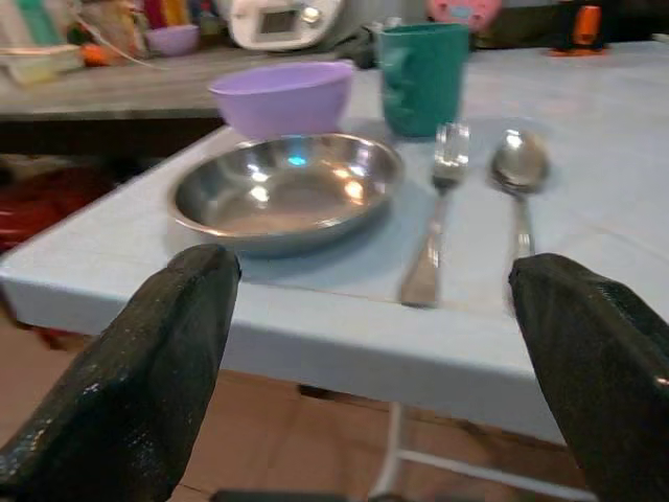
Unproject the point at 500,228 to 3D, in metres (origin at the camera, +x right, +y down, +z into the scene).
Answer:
(0.098, -0.010, 0.252)

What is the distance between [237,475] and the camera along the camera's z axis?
34.00 inches

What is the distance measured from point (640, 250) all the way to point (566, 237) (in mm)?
36

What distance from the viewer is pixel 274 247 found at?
23.1 cm

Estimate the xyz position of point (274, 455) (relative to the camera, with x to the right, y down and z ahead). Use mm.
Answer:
(-131, 446, 890)

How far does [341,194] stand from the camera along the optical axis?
30.2 centimetres

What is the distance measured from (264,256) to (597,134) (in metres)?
0.315

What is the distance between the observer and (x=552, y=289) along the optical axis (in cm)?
8.4

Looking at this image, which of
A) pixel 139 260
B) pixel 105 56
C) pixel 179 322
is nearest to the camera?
pixel 179 322

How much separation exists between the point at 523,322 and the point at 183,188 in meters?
0.247

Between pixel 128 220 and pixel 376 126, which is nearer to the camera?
pixel 128 220

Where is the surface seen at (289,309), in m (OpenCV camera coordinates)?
(-0.024, 0.032, 0.212)

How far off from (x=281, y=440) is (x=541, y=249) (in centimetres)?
83.6

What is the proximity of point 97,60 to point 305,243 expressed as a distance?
1191 mm

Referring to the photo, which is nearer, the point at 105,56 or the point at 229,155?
the point at 229,155

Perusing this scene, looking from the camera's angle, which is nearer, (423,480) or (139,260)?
(139,260)

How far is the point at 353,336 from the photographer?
0.627ft

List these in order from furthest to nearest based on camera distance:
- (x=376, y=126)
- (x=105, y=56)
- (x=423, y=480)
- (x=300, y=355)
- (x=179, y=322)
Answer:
(x=105, y=56)
(x=423, y=480)
(x=376, y=126)
(x=300, y=355)
(x=179, y=322)

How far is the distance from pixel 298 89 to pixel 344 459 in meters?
0.769

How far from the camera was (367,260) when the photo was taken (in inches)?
9.39

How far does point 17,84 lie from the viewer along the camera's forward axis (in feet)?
3.339

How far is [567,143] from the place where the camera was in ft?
1.167

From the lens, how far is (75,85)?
0.903 meters
